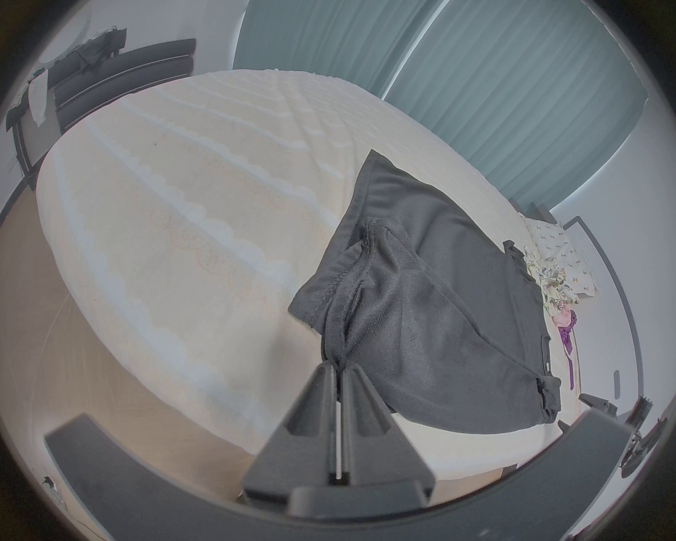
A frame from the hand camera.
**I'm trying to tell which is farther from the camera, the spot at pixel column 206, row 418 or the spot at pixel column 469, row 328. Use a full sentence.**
Of the two, the spot at pixel column 206, row 418 and the spot at pixel column 469, row 328, the farther is the spot at pixel column 469, row 328.

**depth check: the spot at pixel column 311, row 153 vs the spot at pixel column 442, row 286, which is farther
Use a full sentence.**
Looking at the spot at pixel column 311, row 153 and the spot at pixel column 442, row 286, the one further back is the spot at pixel column 311, row 153.

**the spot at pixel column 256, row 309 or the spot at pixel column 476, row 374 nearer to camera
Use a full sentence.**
Comparing the spot at pixel column 256, row 309 with the spot at pixel column 476, row 374, the nearer to the camera is the spot at pixel column 256, row 309.

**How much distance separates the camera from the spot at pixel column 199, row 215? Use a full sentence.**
Relative to the camera, the spot at pixel column 199, row 215 sits at a depth of 0.114 metres.

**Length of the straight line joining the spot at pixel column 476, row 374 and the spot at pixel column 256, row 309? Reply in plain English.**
Straight-line distance, the spot at pixel column 476, row 374 to the spot at pixel column 256, row 309: 0.206 metres.

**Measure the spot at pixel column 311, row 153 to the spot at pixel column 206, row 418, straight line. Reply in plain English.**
Straight-line distance, the spot at pixel column 311, row 153 to the spot at pixel column 206, row 418: 0.266 metres.

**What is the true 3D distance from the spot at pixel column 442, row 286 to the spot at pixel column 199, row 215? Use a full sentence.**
The real-world distance between the spot at pixel column 442, row 286 and the spot at pixel column 199, row 215 is approximately 0.221 metres.

